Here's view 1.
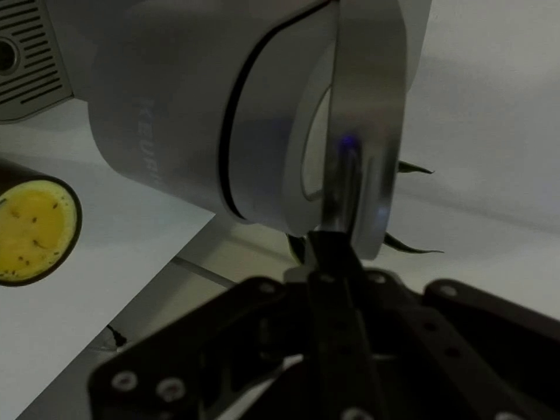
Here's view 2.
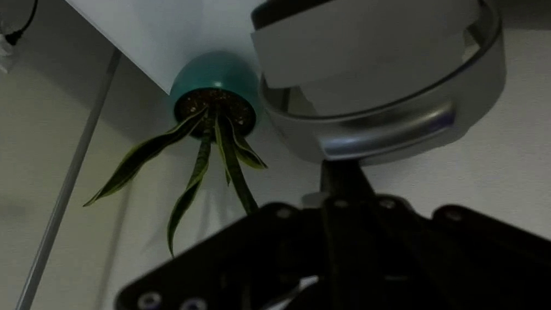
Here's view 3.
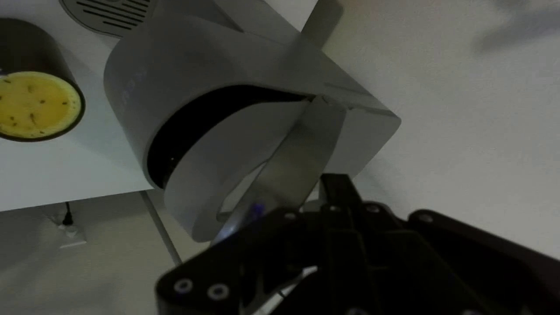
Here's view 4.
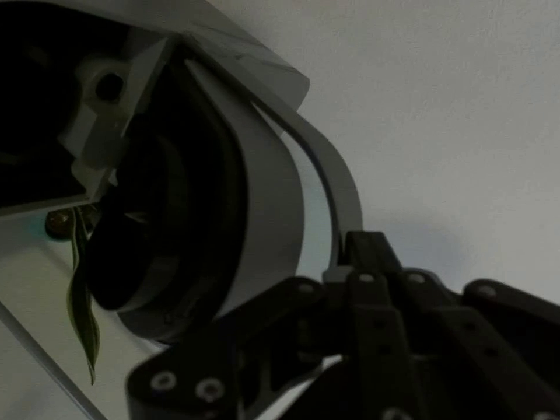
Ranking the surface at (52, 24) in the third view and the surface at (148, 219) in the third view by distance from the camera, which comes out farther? The surface at (148, 219) in the third view
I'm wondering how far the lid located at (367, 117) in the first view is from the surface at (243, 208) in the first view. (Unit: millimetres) About 74 millimetres
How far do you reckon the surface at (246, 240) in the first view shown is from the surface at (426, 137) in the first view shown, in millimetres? About 672 millimetres
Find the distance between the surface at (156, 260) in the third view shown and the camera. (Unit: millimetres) About 1122 millimetres
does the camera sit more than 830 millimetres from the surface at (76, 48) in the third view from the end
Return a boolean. True
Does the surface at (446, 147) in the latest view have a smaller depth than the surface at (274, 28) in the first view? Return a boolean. False
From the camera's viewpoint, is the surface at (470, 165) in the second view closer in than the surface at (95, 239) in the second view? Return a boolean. True
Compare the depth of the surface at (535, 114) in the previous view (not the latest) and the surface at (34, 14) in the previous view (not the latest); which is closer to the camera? The surface at (34, 14) in the previous view (not the latest)
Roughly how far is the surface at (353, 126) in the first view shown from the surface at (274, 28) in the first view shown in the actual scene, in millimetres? About 69 millimetres
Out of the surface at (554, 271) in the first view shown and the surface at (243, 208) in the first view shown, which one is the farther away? The surface at (554, 271) in the first view shown
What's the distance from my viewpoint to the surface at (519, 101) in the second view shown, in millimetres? About 716 millimetres
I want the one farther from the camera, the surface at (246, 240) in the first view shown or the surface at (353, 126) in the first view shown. The surface at (246, 240) in the first view shown
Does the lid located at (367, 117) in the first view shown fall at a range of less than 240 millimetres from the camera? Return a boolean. True
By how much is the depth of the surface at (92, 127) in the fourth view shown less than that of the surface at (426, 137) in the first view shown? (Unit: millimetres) 621 millimetres
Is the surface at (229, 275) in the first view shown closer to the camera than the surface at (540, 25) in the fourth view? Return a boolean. False
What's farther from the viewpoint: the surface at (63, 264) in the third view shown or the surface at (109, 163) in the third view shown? The surface at (63, 264) in the third view shown
